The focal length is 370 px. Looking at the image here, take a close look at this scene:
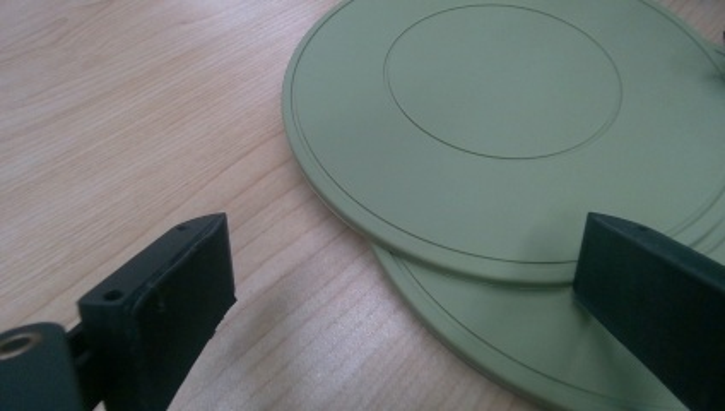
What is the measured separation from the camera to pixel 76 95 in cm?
16.5

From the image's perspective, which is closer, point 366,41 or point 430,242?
point 430,242

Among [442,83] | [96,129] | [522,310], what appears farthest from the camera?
[96,129]

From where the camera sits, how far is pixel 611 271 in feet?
0.251

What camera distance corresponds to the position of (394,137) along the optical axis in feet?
0.354

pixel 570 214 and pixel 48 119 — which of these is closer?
pixel 570 214

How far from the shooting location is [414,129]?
0.109m

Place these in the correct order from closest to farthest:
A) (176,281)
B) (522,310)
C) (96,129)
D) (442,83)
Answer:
(176,281) → (522,310) → (442,83) → (96,129)

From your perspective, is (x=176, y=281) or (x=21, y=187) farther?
(x=21, y=187)

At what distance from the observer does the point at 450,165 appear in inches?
4.02

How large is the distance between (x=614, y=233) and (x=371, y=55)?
3.74 inches

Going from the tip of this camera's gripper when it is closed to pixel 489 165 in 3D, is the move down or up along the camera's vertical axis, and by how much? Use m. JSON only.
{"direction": "up", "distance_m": 0.019}

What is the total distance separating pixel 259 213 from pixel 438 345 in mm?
72

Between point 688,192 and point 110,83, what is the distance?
21.9 centimetres

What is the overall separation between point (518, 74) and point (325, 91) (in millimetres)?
65

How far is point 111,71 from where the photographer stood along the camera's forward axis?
6.78 inches

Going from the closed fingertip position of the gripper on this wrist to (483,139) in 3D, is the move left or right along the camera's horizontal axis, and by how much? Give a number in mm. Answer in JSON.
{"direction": "right", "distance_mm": 25}

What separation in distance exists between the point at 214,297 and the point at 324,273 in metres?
0.043

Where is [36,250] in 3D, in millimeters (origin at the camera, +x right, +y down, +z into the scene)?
(-111, 15, 125)

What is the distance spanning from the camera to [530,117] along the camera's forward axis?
0.363 ft

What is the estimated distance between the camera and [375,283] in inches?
4.48

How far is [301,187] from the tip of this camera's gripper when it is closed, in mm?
39

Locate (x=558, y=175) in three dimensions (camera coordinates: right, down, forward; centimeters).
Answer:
(5.3, -0.8, 9.9)

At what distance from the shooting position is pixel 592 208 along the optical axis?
9.5 centimetres

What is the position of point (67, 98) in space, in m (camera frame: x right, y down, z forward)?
(-0.132, -0.048, 0.164)

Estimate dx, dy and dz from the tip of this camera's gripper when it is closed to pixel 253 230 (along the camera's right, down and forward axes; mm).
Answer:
(-46, 1, 12)
